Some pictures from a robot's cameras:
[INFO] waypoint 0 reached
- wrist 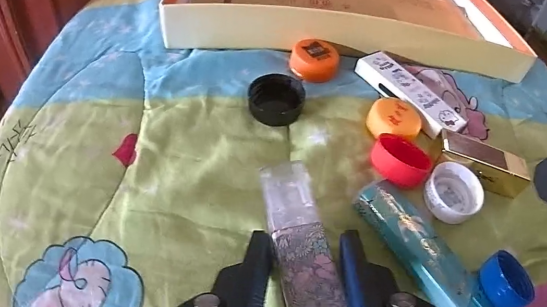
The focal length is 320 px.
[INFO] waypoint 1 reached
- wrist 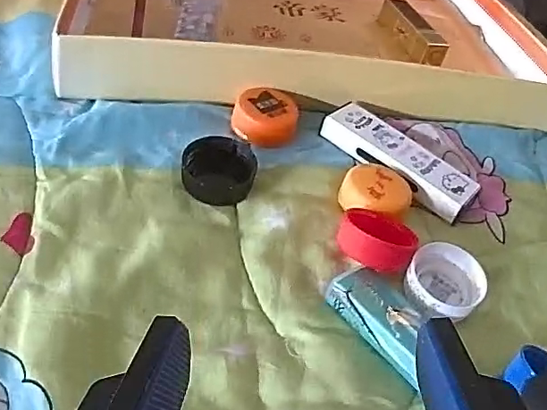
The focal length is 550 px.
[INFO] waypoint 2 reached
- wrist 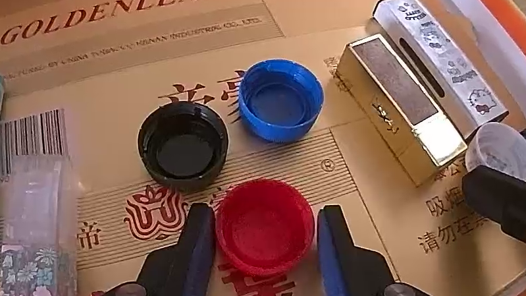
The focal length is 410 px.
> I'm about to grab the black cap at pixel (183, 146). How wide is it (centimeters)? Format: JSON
{"estimate_cm": 3.1}
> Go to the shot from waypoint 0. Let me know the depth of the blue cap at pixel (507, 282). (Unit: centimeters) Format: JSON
{"estimate_cm": 10.8}
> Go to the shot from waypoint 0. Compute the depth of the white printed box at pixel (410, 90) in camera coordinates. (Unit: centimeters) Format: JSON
{"estimate_cm": 18.8}
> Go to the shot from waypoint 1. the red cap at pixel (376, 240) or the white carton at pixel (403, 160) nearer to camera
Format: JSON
{"estimate": "red cap"}
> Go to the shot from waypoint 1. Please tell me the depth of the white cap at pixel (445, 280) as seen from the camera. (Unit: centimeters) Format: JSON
{"estimate_cm": 20.2}
